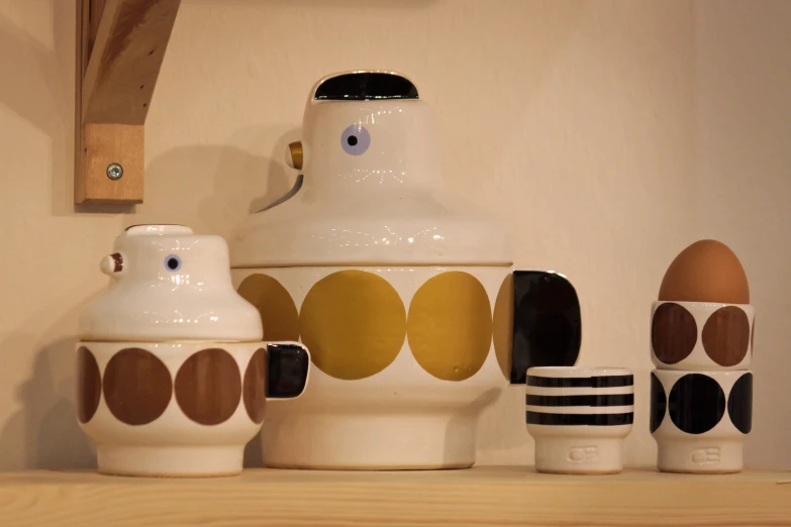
real length of the large white ceramic jar at x=379, y=287 in inches? Tell me briefly.

close to 8.0 in

Depth reading at the large white ceramic jar at x=379, y=287 in inches? Tell me briefly.

34.1 in from the camera.

What's the white ceramic lid at x=370, y=189's width in inches? Tell me briefly.

Around 5.2 in across.

Estimate the real-world distance between the white ceramic lid at x=370, y=189 and the large white ceramic jar at x=379, y=287. Measure in inches. Tell me briefly.

~2.2 in

Does the brown egg at x=705, y=276 measure wider than 3 in across?

no

Give your best guess for how wide the small white ceramic jar at x=176, y=358 is. Measure in inches. Tell me briefly.

Around 4.3 in, I'd say.

